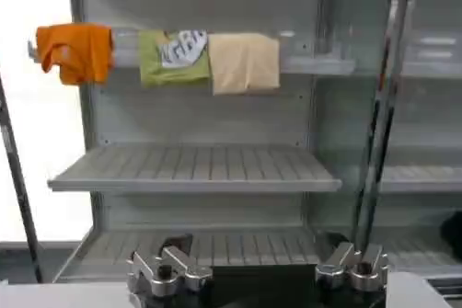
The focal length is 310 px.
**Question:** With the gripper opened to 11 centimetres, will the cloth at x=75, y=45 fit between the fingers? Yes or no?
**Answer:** no

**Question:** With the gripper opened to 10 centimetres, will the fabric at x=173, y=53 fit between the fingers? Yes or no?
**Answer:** no

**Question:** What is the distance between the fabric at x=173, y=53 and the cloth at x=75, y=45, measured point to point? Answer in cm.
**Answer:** approx. 24.9 centimetres

